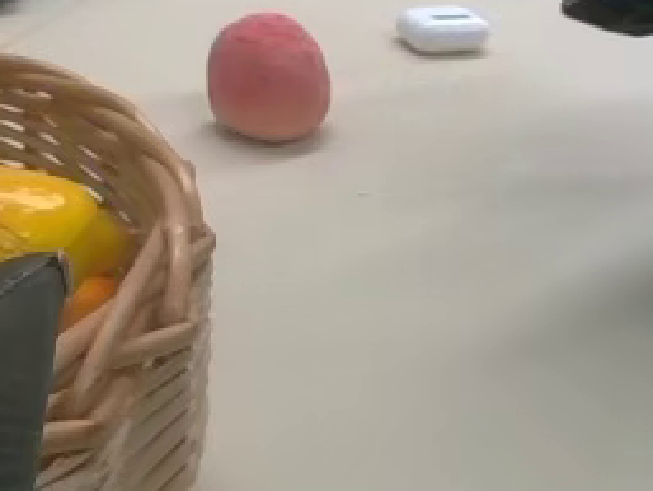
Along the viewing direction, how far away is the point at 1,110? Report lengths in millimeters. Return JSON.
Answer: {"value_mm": 283}
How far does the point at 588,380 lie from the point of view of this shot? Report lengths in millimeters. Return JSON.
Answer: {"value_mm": 344}
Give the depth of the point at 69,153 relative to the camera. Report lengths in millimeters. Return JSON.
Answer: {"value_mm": 275}
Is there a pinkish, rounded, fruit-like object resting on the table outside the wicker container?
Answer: Yes, a pinkish, rounded object sits on the table outside it.
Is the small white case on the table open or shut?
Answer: Shut
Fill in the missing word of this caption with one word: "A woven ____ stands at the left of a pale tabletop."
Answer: Basket
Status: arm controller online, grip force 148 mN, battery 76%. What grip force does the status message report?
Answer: The reported grip force is 148 mN.
